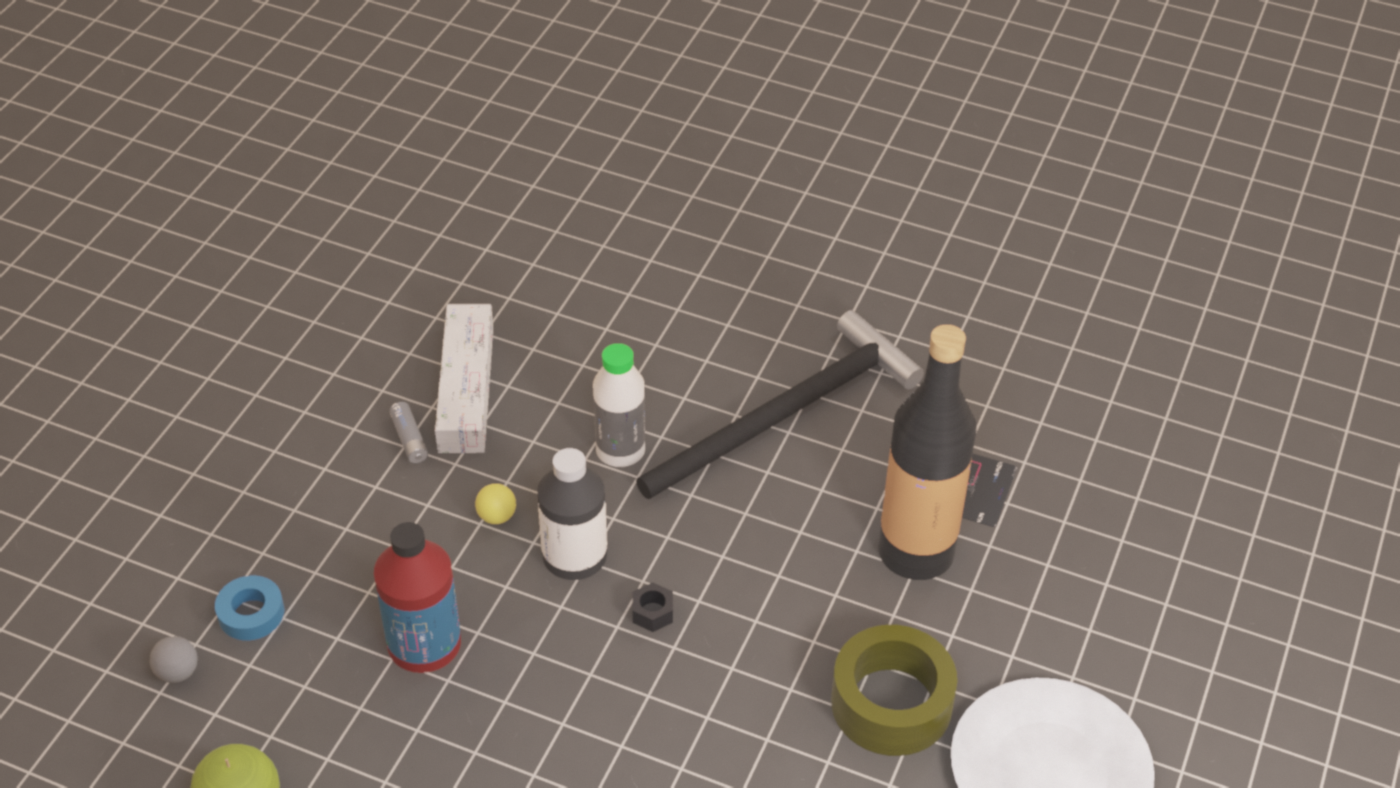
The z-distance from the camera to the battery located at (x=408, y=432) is 2.00 m.
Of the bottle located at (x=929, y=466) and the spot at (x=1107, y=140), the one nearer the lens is the bottle located at (x=929, y=466).
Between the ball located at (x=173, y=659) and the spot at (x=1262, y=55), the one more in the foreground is the ball located at (x=173, y=659).
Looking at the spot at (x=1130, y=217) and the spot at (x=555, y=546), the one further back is the spot at (x=1130, y=217).
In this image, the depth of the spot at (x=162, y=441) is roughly 2.02 m.
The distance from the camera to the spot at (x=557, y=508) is 1.83 m.
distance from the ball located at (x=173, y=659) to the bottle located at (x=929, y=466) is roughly 0.71 m
